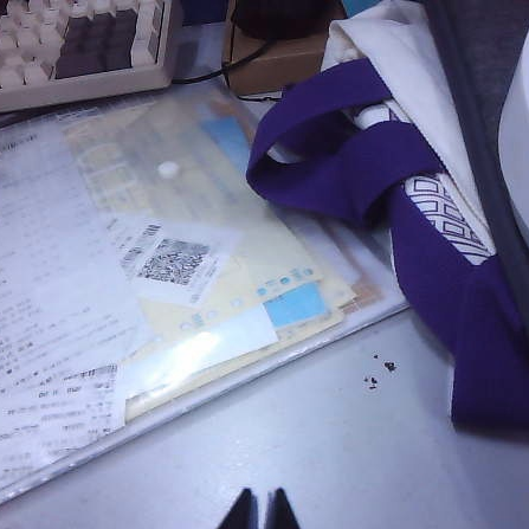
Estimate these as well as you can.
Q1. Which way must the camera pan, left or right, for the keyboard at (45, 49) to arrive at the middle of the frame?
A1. Left

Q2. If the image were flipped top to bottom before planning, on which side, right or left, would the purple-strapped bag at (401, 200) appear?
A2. Right

